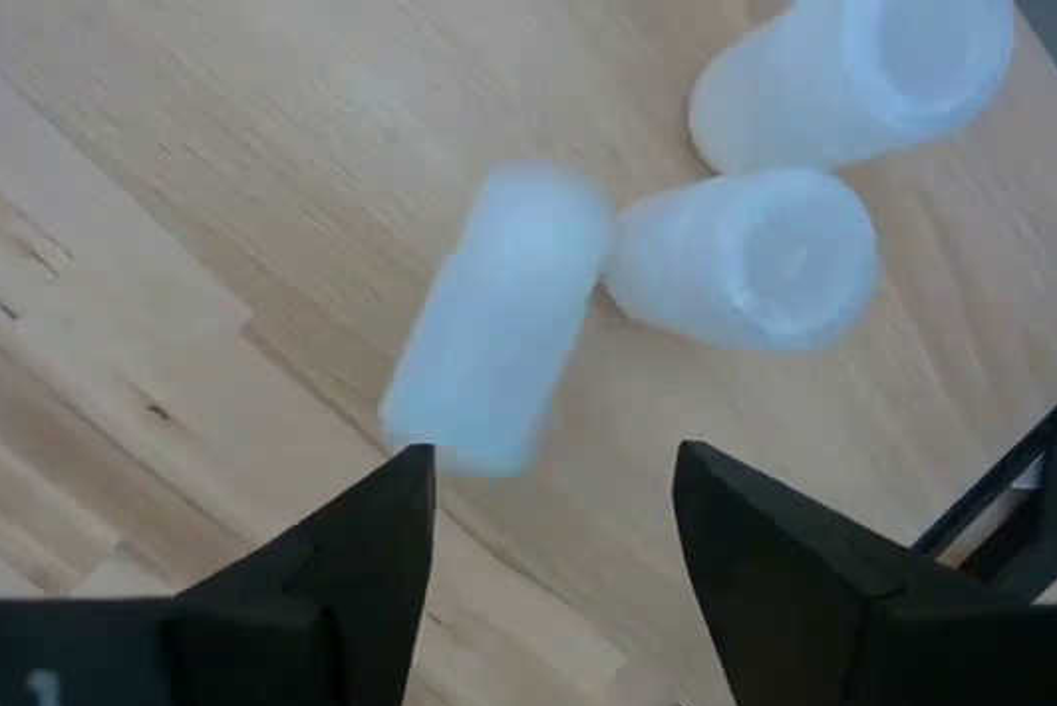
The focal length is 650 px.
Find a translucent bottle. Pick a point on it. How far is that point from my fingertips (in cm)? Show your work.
Where the fingertips would meet: pixel (561, 471), depth ≈ 10.9 cm
Translucent bottle: pixel (861, 76), depth ≈ 10.7 cm
Ahead = object depth − fingertip depth = 10.7 − 10.9 = -0.2 cm
Right of the fingertips ≈ 5.0 cm
Down from the fingertips ≈ -6.6 cm
Total distance = √(ahead² + right² + down²) = √((-0.2)² + 5.0² + (-6.6)²) = 8.3 cm
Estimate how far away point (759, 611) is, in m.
0.079
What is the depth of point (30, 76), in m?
0.267
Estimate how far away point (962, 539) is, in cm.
35.4
